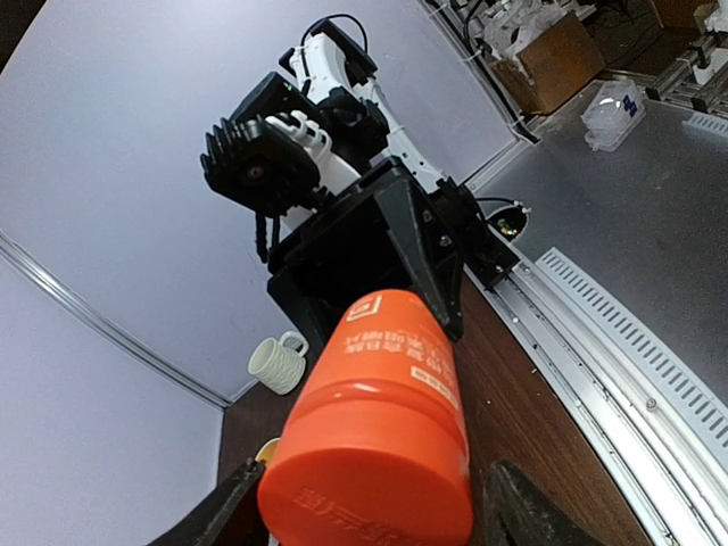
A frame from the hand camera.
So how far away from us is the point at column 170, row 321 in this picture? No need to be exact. About 0.85m
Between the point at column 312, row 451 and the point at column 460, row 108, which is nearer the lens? The point at column 312, row 451
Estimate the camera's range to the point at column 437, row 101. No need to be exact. About 0.71m
